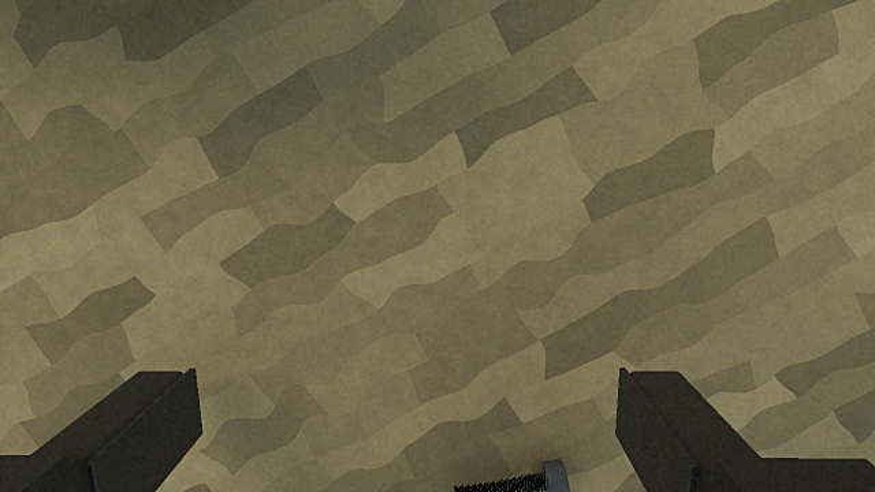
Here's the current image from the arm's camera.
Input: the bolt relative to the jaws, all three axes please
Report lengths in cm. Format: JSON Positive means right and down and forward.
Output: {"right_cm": 3.0, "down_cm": 2.8, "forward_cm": 1.1}
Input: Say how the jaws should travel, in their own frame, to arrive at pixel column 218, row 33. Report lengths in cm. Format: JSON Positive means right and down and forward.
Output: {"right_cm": -4.1, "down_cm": -7.9, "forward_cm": 1.4}
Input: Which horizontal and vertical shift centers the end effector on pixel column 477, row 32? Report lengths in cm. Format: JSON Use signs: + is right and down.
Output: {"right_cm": 1.5, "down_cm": -8.0}
